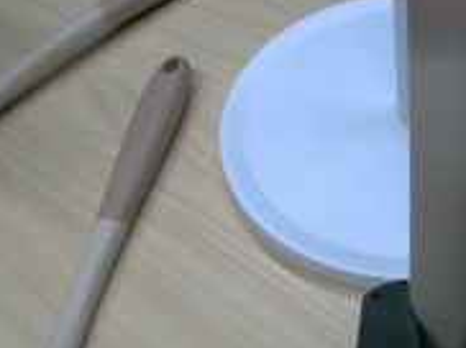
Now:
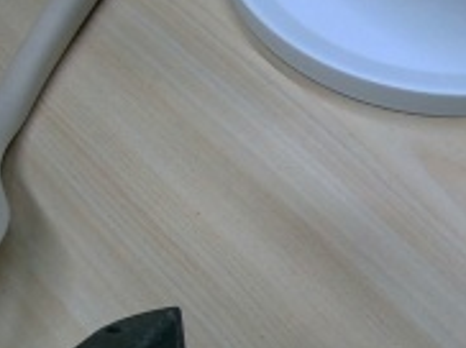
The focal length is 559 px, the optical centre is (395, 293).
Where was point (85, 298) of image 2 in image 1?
out of view
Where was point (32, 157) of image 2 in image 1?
out of view
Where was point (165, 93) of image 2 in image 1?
[195, 307]
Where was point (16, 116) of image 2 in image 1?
out of view
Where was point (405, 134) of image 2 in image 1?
hidden
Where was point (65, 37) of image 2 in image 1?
[105, 270]
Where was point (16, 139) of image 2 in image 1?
out of view
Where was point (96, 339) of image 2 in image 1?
on the gripper
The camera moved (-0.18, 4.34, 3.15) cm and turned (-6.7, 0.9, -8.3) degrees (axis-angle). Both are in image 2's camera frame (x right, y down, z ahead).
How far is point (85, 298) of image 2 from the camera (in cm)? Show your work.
Same point in image 1: out of view, so can't triangulate
Estimated depth ≈ 19.0 cm
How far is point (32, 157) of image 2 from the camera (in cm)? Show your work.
Same point in image 1: out of view, so can't triangulate
Estimated depth ≈ 21.0 cm
